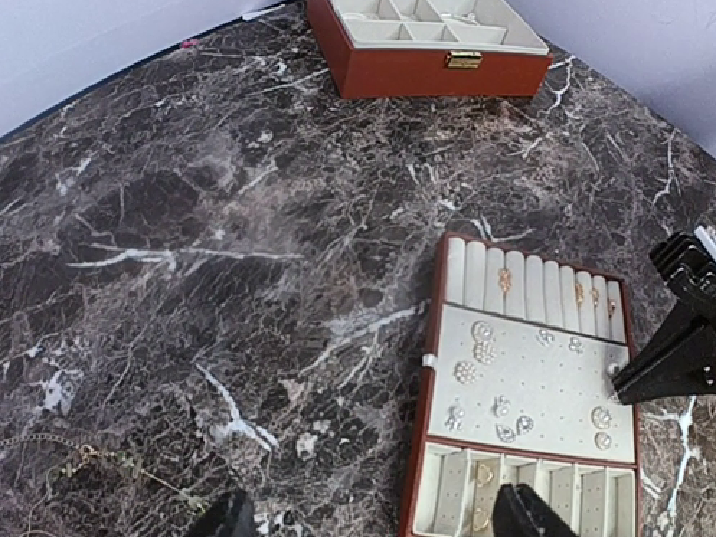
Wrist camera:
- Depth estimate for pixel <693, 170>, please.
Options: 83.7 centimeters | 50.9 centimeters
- 50.9 centimeters
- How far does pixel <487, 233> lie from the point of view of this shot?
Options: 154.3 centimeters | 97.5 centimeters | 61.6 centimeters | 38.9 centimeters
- 38.9 centimeters
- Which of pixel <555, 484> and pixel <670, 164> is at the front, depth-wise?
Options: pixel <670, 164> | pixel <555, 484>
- pixel <555, 484>
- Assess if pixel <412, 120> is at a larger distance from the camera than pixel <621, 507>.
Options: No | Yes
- Yes
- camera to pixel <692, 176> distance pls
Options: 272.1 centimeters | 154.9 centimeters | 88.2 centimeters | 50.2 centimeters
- 50.2 centimeters
